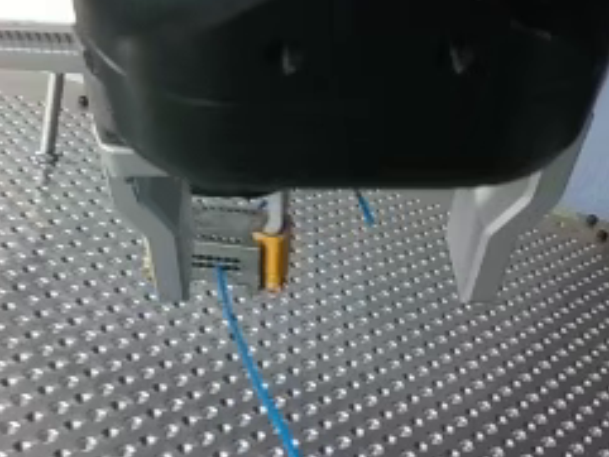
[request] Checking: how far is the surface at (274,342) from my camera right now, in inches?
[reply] 19.7 in
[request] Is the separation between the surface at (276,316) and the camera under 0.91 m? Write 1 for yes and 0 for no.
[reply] 1
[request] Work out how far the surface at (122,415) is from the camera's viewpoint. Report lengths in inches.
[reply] 16.2 in
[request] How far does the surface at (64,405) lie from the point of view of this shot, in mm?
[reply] 409 mm
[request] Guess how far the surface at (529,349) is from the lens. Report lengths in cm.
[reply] 58.3 cm
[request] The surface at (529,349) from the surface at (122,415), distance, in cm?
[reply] 31.7 cm
